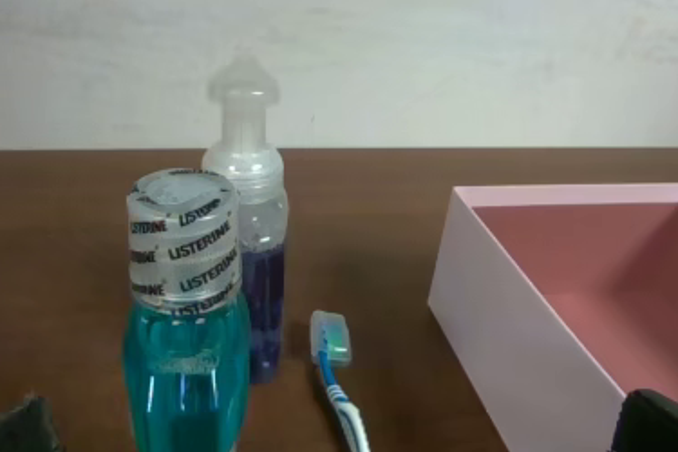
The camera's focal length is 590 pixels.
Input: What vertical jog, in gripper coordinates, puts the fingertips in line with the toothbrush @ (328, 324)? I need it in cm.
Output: Move the gripper 14.9 cm down.
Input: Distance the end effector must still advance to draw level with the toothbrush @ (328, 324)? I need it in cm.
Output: Around 22.9 cm forward.
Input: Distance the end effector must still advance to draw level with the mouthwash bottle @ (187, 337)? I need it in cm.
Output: Around 6.3 cm forward.
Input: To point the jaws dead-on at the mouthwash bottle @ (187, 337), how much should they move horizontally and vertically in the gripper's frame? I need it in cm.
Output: Move 4.4 cm left and 3.1 cm down.
